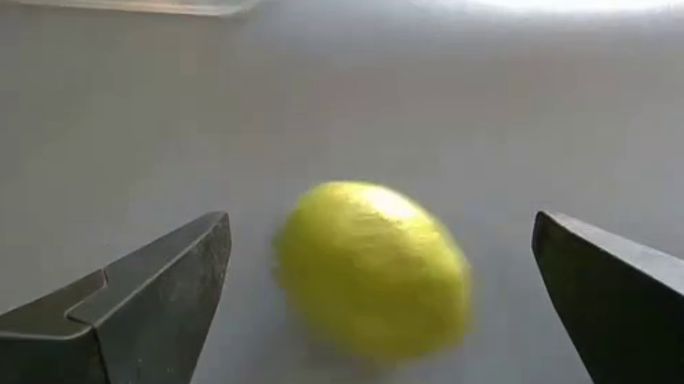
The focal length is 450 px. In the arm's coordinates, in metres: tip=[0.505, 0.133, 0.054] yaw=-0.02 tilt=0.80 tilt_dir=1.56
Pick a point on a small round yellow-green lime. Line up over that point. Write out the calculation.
Small round yellow-green lime: pixel (373, 269)
Spot straight below the gripper: (390, 256)
Gap right in the picture ≈ -0.005 m
Gap up in the picture ≈ -0.003 m
Picture right, in the arm's axes = (cos(yaw), sin(yaw)) = (cos(-0.02), sin(-0.02)) = (1.000, -0.020)
Picture up, in the arm's axes = (-sin(yaw), cos(yaw)) = (0.020, 1.000)
Move = gap right × picture right + gap up × picture up = -0.005 × (1.000, -0.020) + (-0.003) × (0.020, 1.000) = (-0.005, -0.003) m
New position = tip + move = (0.505, 0.133) + (-0.005, -0.003) = (0.500, 0.130) m
Distance to move = √((-0.005)² + (-0.003)²) = 0.006 m
Lined up before moving (within 0.02 m)? 0.006 < 0.02, so yes
